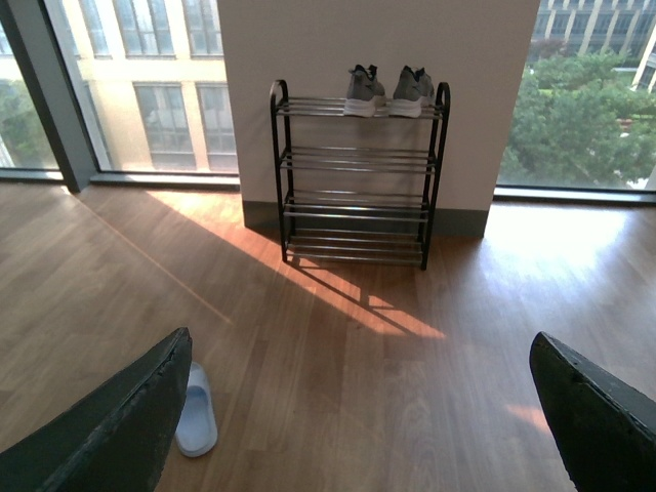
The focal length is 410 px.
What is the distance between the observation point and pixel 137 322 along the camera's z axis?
1.145m

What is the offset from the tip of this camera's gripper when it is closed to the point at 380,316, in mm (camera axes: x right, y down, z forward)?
(138, 160, 1041)

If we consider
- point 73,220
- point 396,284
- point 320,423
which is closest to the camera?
point 320,423

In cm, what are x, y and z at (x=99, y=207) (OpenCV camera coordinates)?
(-98.5, -18.7, 174.8)

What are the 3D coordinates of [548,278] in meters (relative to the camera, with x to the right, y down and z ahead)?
(0.700, 0.087, 1.287)

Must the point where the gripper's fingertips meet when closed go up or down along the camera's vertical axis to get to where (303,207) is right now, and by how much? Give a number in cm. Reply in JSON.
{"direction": "up", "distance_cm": 17.9}

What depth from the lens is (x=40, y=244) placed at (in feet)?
4.927

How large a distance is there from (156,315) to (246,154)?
0.627m

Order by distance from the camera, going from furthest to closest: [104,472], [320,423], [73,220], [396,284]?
1. [73,220]
2. [396,284]
3. [320,423]
4. [104,472]

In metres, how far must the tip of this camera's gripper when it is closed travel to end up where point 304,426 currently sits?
0.849

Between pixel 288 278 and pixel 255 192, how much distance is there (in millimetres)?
403

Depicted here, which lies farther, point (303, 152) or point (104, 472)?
point (303, 152)

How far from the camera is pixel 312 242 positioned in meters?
1.474

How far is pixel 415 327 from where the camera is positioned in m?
1.106

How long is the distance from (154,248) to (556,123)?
66.04 inches

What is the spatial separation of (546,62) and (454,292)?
1.044 m

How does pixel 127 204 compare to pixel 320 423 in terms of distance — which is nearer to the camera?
pixel 320 423

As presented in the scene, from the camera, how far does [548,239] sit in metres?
1.486

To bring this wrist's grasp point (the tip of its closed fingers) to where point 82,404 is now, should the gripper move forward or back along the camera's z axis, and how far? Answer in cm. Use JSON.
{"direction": "back", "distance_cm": 2.8}

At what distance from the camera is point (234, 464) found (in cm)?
80.7

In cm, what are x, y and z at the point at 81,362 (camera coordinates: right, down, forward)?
(-62.5, 28.3, 102.5)

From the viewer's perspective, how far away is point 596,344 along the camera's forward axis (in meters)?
1.053

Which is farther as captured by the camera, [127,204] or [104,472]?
[127,204]

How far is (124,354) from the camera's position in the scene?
104.9 centimetres

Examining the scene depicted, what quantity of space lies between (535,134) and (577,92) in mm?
211

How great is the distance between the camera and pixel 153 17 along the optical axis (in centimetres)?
164.6

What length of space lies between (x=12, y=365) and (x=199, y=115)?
1247 millimetres
